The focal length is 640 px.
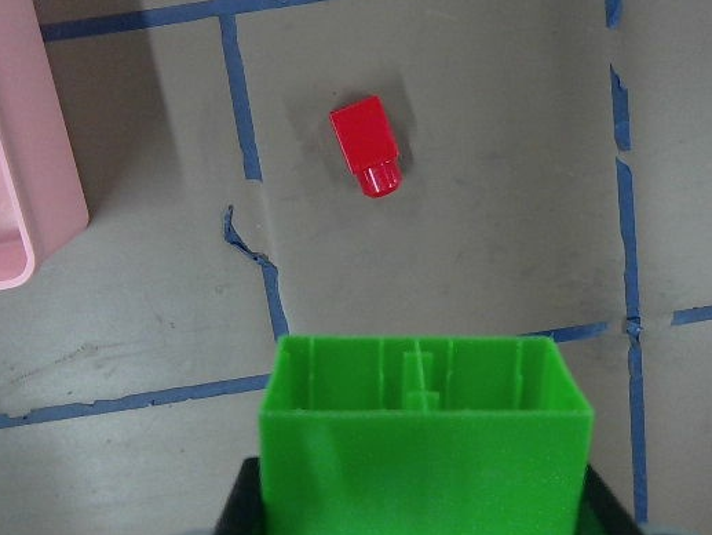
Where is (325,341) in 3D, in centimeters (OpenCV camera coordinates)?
(-0.7, 1.6, 14.3)

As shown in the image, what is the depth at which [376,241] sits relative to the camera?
0.416 m

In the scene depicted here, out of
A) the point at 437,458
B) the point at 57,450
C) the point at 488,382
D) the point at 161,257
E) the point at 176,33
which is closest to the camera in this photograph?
the point at 437,458

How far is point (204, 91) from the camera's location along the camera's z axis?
389 millimetres

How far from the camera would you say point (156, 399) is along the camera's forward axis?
17.11 inches

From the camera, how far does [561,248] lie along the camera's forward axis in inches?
16.63

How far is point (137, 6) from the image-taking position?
0.376 meters

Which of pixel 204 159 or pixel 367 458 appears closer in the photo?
pixel 367 458

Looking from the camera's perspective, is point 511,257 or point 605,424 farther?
point 605,424

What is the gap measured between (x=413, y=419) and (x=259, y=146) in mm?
305

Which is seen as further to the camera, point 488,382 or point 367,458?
point 488,382

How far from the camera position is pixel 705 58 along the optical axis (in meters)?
0.397

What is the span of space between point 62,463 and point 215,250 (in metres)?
0.185

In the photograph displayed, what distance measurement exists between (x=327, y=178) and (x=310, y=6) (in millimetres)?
103

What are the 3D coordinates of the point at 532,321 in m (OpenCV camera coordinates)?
(0.119, 0.037, 0.433)

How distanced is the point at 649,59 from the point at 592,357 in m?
0.199

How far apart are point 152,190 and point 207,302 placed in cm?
7.9

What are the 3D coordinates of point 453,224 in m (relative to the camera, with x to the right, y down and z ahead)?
(0.064, -0.028, 0.415)

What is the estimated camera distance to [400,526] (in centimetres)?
12.6

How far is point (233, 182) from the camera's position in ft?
1.321

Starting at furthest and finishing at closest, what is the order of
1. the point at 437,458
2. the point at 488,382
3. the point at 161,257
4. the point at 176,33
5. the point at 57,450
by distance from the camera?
1. the point at 57,450
2. the point at 161,257
3. the point at 176,33
4. the point at 488,382
5. the point at 437,458

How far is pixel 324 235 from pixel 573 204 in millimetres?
164

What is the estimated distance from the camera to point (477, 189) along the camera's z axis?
41.1 centimetres
